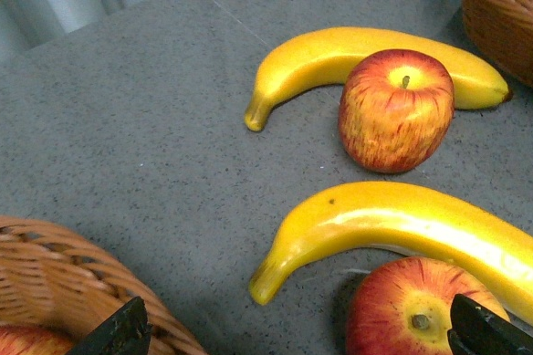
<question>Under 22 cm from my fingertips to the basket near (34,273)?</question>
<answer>Yes.</answer>
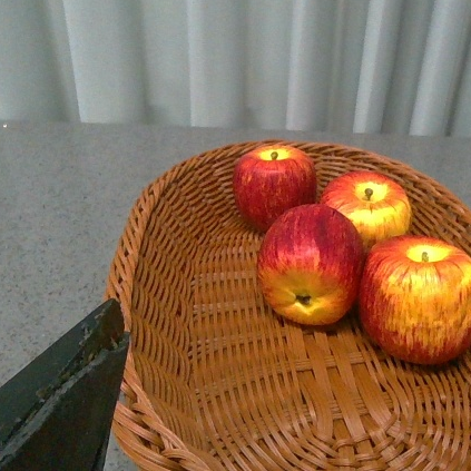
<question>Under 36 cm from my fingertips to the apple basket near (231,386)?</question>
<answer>Yes.</answer>
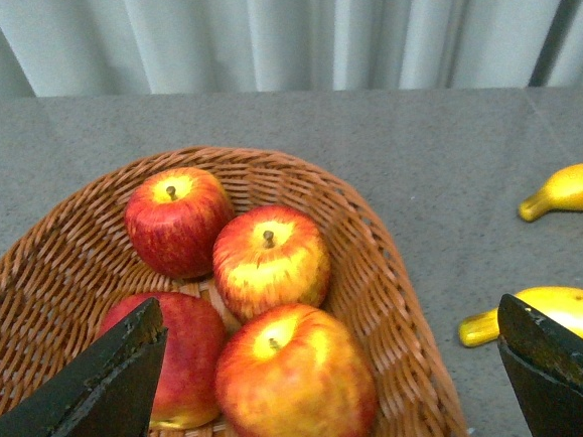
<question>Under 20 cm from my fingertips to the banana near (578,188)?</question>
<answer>No.</answer>
